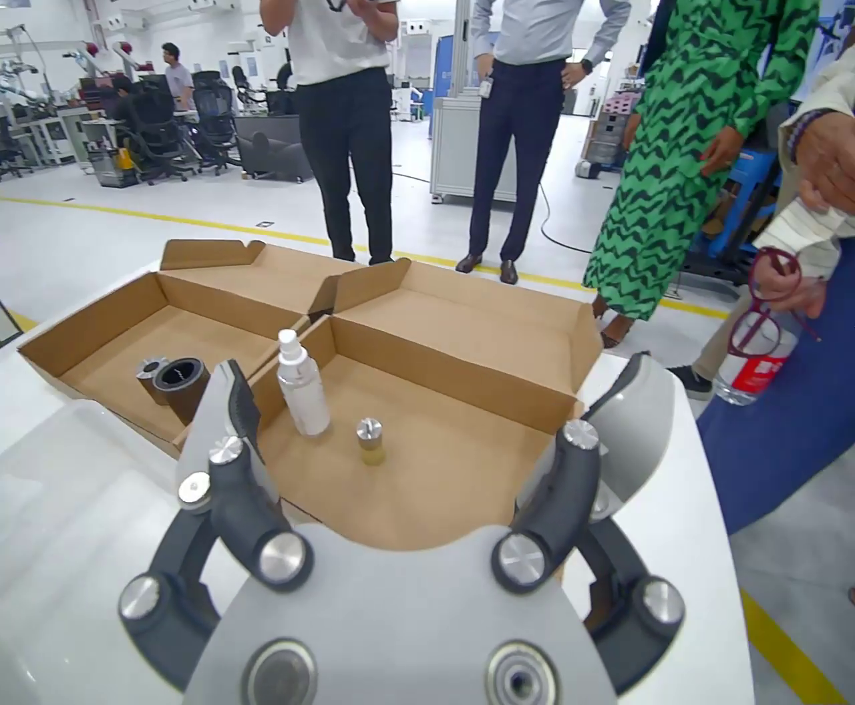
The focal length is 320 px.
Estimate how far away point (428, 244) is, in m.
2.153
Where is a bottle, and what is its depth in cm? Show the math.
Pixel: (305, 392)
Endpoints: (281, 388), (320, 377)
Size in pixels = √((320 - 281)² + (388 - 377)²) = 41 px
Physical size ≈ 3.8 cm
Depth = focal length · physical size / size in pixels = 320 · 3.8 / 41 = 29.7 cm
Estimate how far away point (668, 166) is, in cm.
91.8
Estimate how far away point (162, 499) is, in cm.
30.8
